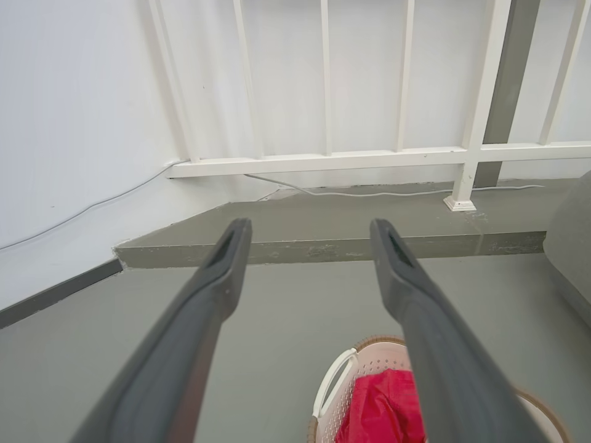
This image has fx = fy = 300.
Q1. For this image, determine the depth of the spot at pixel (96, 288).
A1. 83.7 cm

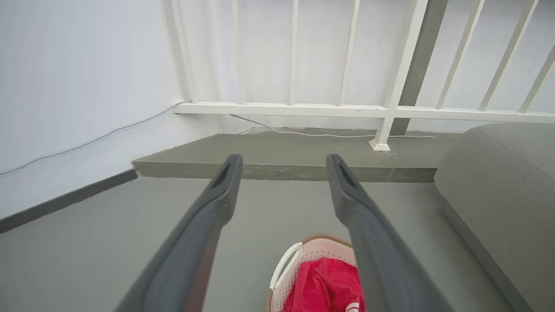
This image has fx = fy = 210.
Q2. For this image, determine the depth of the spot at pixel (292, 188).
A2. 80.5 cm

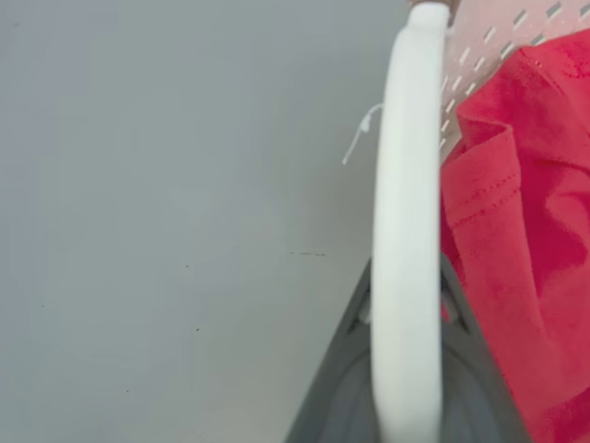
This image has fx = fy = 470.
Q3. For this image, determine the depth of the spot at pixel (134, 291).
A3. 23.9 cm

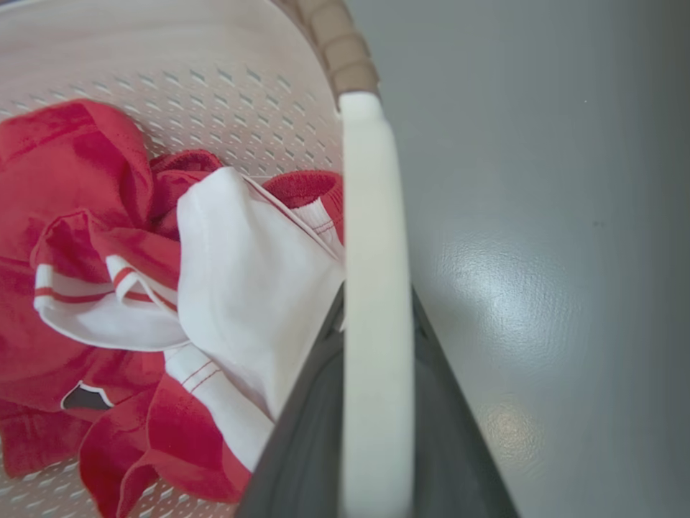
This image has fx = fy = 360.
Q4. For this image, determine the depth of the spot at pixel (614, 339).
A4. 17.7 cm

